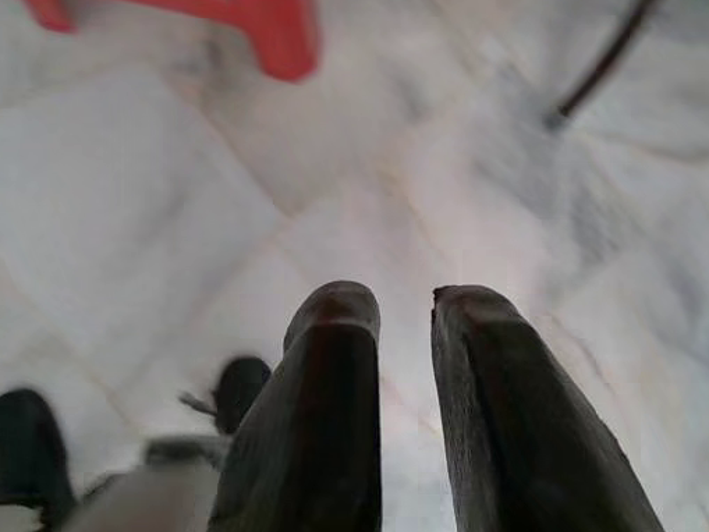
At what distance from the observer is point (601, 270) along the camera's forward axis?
0.691 meters

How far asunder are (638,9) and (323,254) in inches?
16.70

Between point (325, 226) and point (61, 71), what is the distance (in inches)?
14.01

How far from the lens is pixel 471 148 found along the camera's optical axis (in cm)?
68.5

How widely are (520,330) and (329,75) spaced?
2.132ft

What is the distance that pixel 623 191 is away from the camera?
0.703 metres

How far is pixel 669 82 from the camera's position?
0.750m

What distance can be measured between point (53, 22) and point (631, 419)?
0.831 metres

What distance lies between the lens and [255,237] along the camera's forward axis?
664mm

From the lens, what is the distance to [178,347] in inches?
25.76

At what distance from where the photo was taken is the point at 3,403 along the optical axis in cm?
64.2

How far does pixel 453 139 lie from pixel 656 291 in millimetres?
321

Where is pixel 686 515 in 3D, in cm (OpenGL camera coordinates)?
(41.1, -31.0, -68.2)

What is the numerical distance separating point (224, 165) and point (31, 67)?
25.1 cm

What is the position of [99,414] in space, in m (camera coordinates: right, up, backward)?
(-0.290, -0.169, -0.649)

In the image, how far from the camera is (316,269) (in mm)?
666

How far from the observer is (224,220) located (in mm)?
663

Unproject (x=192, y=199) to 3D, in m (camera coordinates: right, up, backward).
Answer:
(-0.189, 0.077, -0.663)
